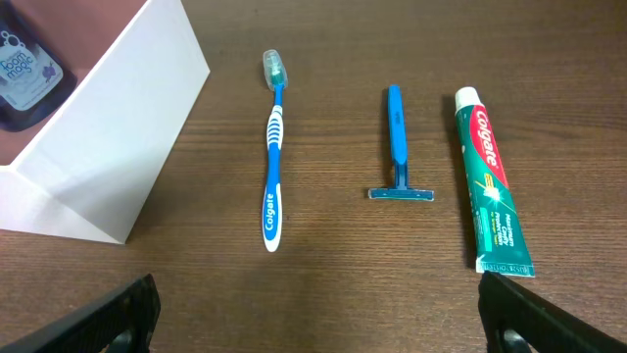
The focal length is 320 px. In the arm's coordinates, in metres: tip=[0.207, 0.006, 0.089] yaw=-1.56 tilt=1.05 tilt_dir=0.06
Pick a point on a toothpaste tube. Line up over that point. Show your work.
Toothpaste tube: at (504, 258)
Where the gripper would land: (325, 342)
Error right in the picture ~ 0.105 m
Error up in the picture ~ 0.043 m
Picture right, in the arm's axes = (cos(yaw), sin(yaw)) = (cos(-1.56), sin(-1.56)) = (0.011, -1.000)
Picture up, in the arm's axes = (-sin(yaw), cos(yaw)) = (1.000, 0.011)
Move = error right * picture right + error up * picture up = 0.105 * (0.011, -1.000) + 0.043 * (1.000, 0.011) = (0.044, -0.105) m
New position = tip + move = (0.207, 0.006) + (0.044, -0.105) = (0.251, -0.099) m
Distance to move = sqrt(0.044**2 + (-0.105)**2) = 0.114 m
Lined up before the move (within 0.02 m)? 0.114 >= 0.02, so no
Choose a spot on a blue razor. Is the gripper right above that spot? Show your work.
Blue razor: at (402, 192)
Where the gripper would land: (325, 342)
Error right in the picture ~ 0.054 m
Error up in the picture ~ 0.090 m
Picture right, in the arm's axes = (cos(yaw), sin(yaw)) = (cos(-1.56), sin(-1.56)) = (0.011, -1.000)
Picture up, in the arm's axes = (-sin(yaw), cos(yaw)) = (1.000, 0.011)
Move = error right * picture right + error up * picture up = 0.054 * (0.011, -1.000) + 0.090 * (1.000, 0.011) = (0.091, -0.053) m
New position = tip + move = (0.207, 0.006) + (0.091, -0.053) = (0.298, -0.047) m
Distance to move = sqrt(0.091**2 + (-0.053)**2) = 0.105 m
Lined up (within 0.02 m)? 0.105 >= 0.02, so no
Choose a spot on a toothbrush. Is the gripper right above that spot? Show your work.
Toothbrush: at (275, 73)
Where the gripper would land: (325, 342)
Error right in the picture ~ -0.041 m
Error up in the picture ~ 0.214 m
Picture right, in the arm's axes = (cos(yaw), sin(yaw)) = (cos(-1.56), sin(-1.56)) = (0.011, -1.000)
Picture up, in the arm's axes = (-sin(yaw), cos(yaw)) = (1.000, 0.011)
Move = error right * picture right + error up * picture up = -0.041 * (0.011, -1.000) + 0.214 * (1.000, 0.011) = (0.214, 0.043) m
New position = tip + move = (0.207, 0.006) + (0.214, 0.043) = (0.421, 0.049) m
Distance to move = sqrt(0.214**2 + 0.043**2) = 0.218 m
Lined up (within 0.02 m)? 0.218 >= 0.02, so no
